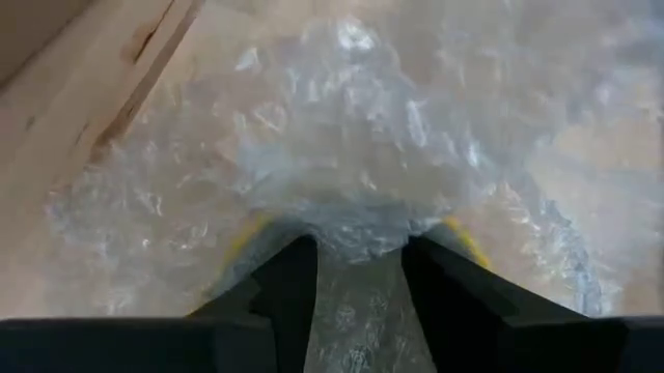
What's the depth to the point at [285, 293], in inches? The point at [285, 293] sits about 2.7 in away.
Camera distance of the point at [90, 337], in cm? The point at [90, 337] sits about 3.4 cm away.
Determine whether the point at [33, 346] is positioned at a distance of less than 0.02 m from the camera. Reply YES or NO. NO
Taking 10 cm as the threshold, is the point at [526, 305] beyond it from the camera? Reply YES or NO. NO
